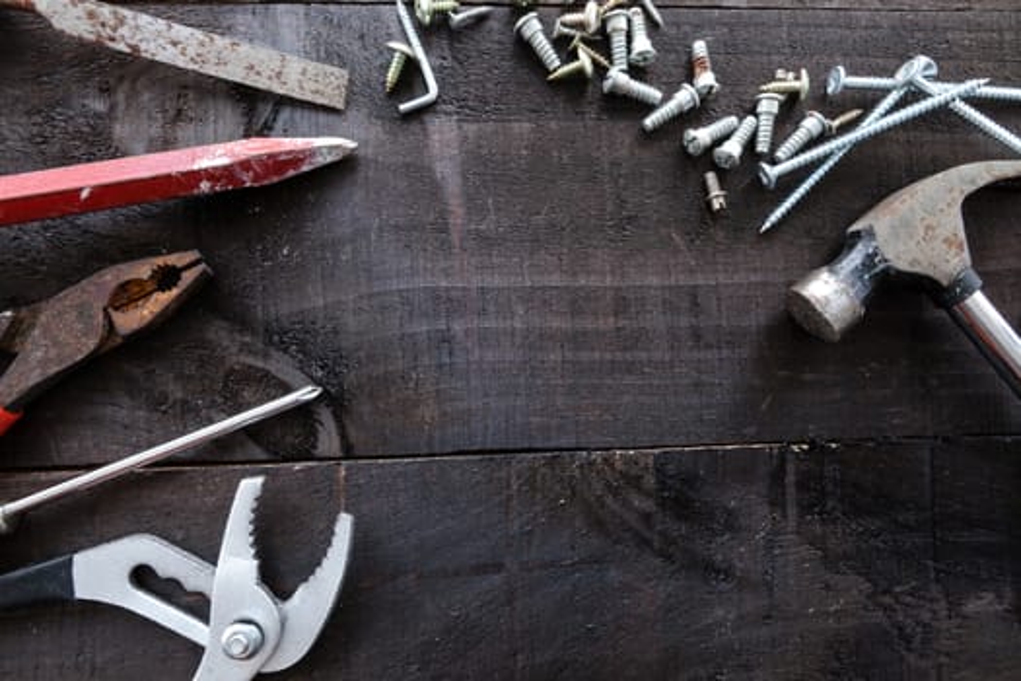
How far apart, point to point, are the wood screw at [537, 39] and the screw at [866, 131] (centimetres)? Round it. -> About 12 cm
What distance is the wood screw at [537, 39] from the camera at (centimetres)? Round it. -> About 42 cm
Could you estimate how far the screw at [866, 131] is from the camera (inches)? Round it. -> About 16 in
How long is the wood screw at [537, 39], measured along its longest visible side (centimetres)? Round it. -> About 2 cm
